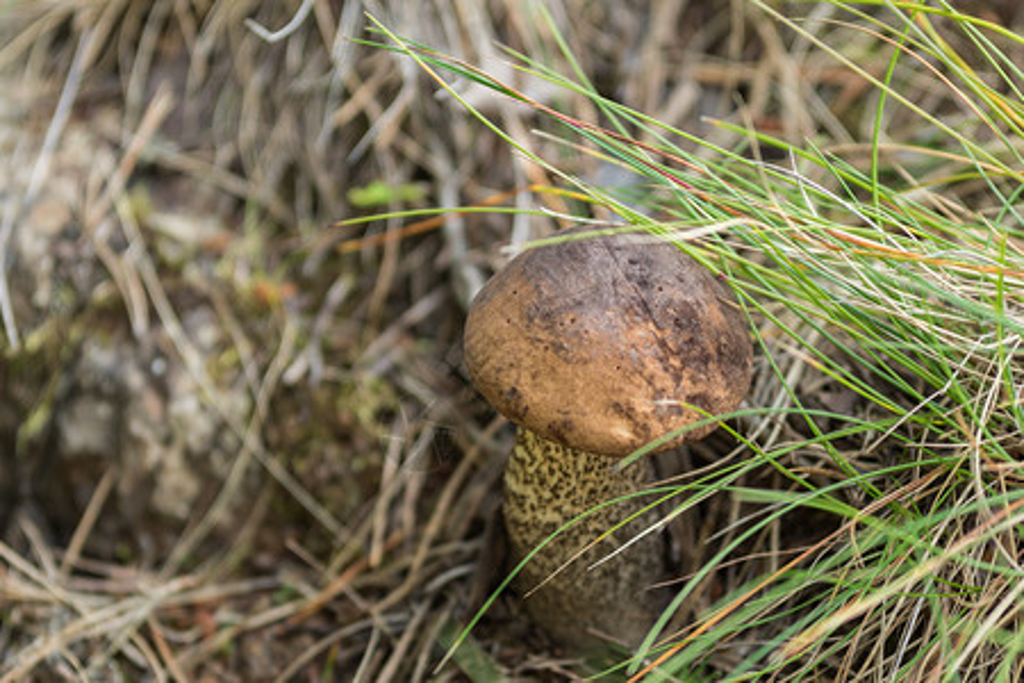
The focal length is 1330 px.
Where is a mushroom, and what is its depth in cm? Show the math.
Position in the image: (597, 408)
Edges: (574, 645), (615, 235)
Size in pixels = √((615 − 574)² + (645 − 235)²) = 412 px
Physical size ≈ 8.4 cm
Depth = focal length × physical size ÷ size in pixels = 1330 × 8.4 ÷ 412 = 27.1 cm
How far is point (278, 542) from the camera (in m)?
0.392
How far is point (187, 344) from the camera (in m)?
0.403
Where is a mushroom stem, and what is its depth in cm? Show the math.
Position in the image: (563, 563)
Edges: (529, 431), (620, 643)
Size in pixels = √((620 − 529)² + (643 − 431)²) = 231 px
Physical size ≈ 5.5 cm
Depth = focal length × physical size ÷ size in pixels = 1330 × 5.5 ÷ 231 = 31.7 cm
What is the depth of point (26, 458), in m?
0.423
